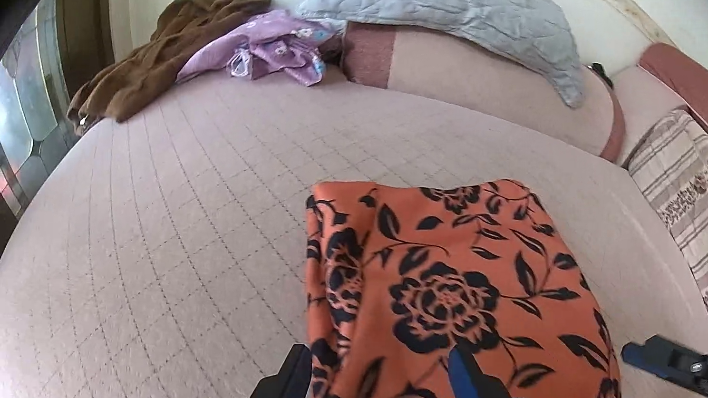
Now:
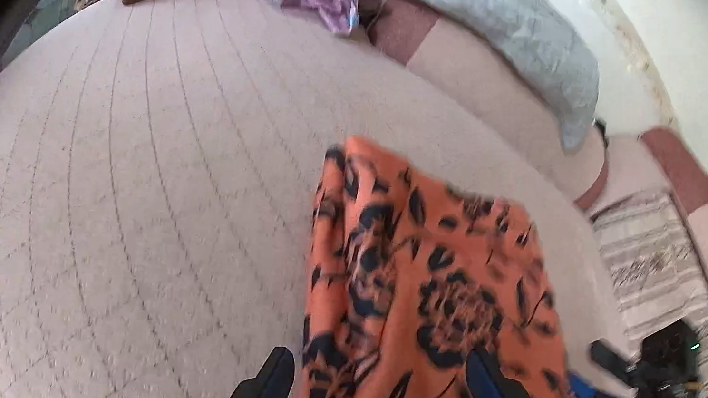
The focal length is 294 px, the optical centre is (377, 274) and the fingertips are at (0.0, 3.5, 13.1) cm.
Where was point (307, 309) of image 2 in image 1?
[310, 328]
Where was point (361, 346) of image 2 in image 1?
[341, 346]
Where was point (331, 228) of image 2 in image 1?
[317, 262]
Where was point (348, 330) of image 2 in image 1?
[336, 335]
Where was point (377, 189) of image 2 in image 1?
[338, 221]
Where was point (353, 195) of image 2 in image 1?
[322, 233]
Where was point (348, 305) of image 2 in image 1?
[331, 316]
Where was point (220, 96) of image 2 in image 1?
[222, 182]
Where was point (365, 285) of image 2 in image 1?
[335, 299]
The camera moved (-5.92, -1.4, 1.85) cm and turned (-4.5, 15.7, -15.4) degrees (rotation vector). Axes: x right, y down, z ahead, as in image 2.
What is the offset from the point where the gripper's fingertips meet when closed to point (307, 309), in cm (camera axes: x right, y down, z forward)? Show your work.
Same point in image 1: (310, 328)
Lens distortion: small
With the camera's turn undone = (310, 328) rotated by (4.5, -15.7, 15.4) degrees = (209, 276)
Disparity in x = 209 - 307 = -98 px
Pixels from centre = 209 - 377 = -168 px
Depth = (focal length * move right - pixels from centre * move ahead) / disparity = (294 * (-5.92) - (-168) * 1.85) / (-98) = (-1740.48 - (-310.8)) / (-98) = -1429.68 / (-98) = 14.6 cm
Right of the camera = (x - centre x) * depth / focal length = (307 - 377) * 14.6 / 294 = -3.5 cm
Down from the camera = (y - centre y) * depth / focal length = (309 - 274) * 14.6 / 294 = 1.7 cm
From the fingertips = (right, down, depth) - fingertips = (-3.5, 1.7, 14.6) - (0.0, 3.5, 13.1) = (-3.5, -1.8, 1.5) cm
Between the fingers? no
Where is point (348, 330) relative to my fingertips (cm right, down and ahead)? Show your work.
Same point in image 1: (336, 335)
Lens distortion: small
With the camera's turn undone = (336, 335) rotated by (4.5, -15.7, 15.4) degrees = (237, 290)
Disparity in x = 237 - 348 = -111 px
Pixels from centre = 237 - 377 = -140 px
Depth = (focal length * move right - pixels from centre * move ahead) / disparity = (294 * (-5.92) - (-140) * 1.85) / (-111) = (-1740.48 - (-259)) / (-111) = -1481.48 / (-111) = 13.3 cm
Right of the camera = (x - centre x) * depth / focal length = (348 - 377) * 13.3 / 294 = -1.3 cm
Down from the camera = (y - centre y) * depth / focal length = (330 - 274) * 13.3 / 294 = 2.5 cm
From the fingertips = (right, down, depth) - fingertips = (-1.3, 2.5, 13.3) - (0.0, 3.5, 13.1) = (-1.3, -1.0, 0.2) cm
Between the fingers? yes
